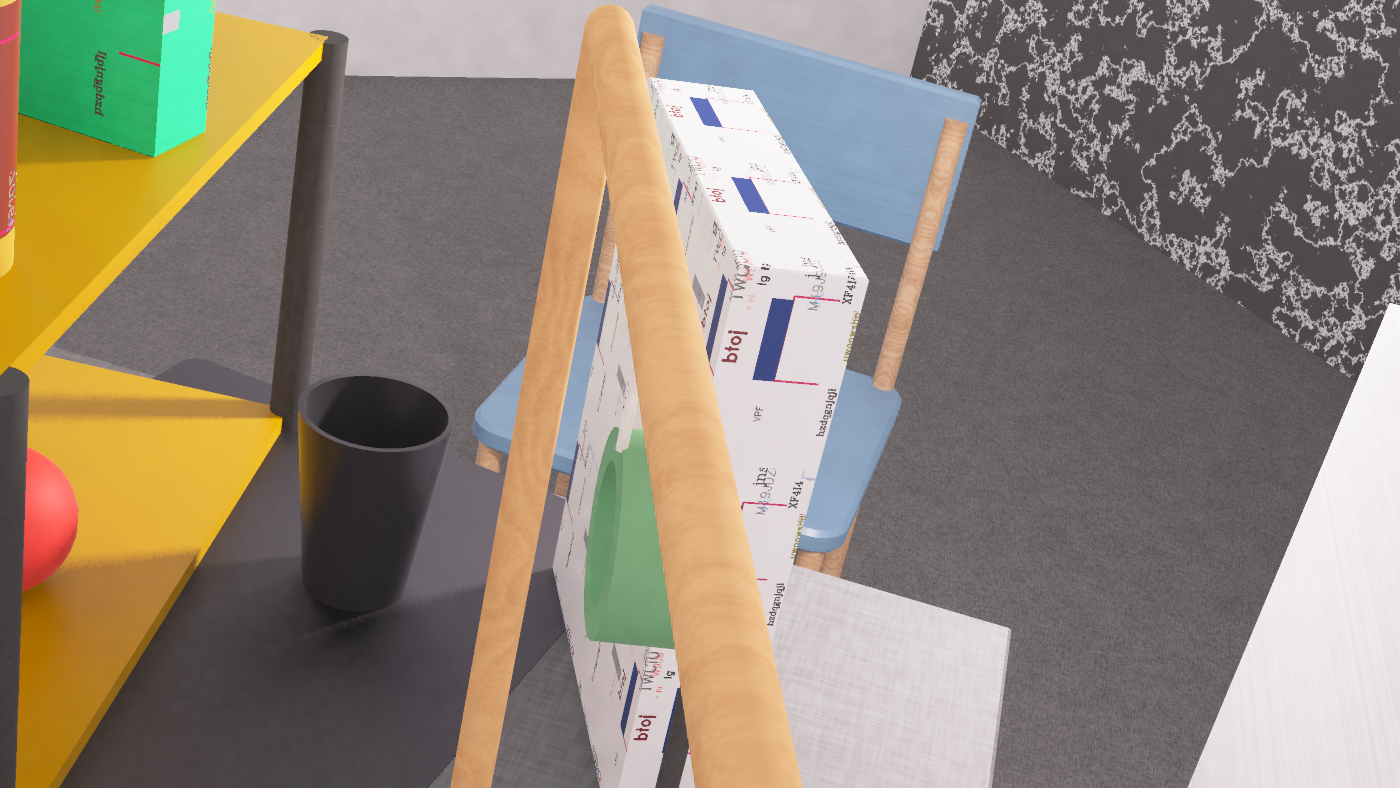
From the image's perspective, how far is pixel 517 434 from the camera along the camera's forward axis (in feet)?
1.884

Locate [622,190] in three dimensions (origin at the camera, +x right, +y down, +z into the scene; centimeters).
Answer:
(-1.7, -4.5, 40.2)

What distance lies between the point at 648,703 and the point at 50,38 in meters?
0.362

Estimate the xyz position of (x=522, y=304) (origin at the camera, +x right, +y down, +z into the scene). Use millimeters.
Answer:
(-326, -165, 3377)

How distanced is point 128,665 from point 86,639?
2.4 cm

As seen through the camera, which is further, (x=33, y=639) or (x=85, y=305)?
(x=33, y=639)

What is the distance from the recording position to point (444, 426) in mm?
876

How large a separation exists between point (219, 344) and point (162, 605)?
2251 millimetres

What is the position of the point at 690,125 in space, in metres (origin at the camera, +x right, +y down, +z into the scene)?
(-0.004, -0.114, 0.782)

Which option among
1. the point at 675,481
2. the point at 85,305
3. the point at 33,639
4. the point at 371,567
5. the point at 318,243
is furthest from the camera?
the point at 318,243

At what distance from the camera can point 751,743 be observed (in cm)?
23.8

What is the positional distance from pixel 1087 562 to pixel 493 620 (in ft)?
8.099

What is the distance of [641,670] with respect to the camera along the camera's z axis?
29.64 inches

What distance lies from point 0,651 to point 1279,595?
0.619m

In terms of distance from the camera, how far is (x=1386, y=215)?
3.749 metres

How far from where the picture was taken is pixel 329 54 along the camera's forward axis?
91.5cm

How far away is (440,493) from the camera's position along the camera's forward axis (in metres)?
0.993

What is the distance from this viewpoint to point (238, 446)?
0.976 m

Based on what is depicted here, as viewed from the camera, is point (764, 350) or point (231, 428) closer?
point (764, 350)

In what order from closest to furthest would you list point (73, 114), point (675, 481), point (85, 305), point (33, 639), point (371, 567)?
1. point (675, 481)
2. point (85, 305)
3. point (73, 114)
4. point (33, 639)
5. point (371, 567)

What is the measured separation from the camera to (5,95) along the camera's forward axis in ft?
1.984

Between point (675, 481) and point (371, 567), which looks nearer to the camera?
point (675, 481)

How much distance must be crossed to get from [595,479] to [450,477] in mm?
166
